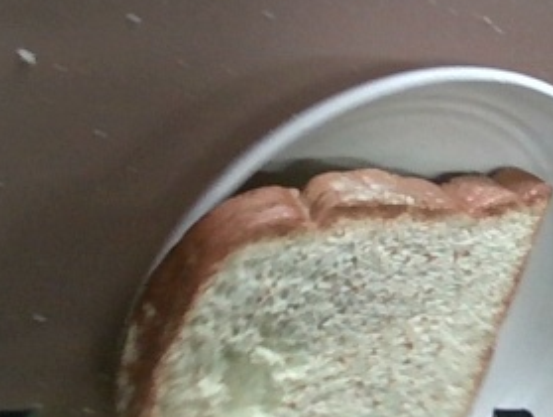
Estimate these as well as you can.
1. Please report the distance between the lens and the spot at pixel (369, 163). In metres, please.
Depth: 0.248 m.
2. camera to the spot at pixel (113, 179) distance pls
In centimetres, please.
22.5 cm or so.
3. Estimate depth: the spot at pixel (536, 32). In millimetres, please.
Roughly 259 mm from the viewpoint.
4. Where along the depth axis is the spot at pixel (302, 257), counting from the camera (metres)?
0.207 m.
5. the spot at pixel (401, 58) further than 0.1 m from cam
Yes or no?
yes
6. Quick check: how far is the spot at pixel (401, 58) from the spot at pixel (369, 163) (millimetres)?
35 mm or so.
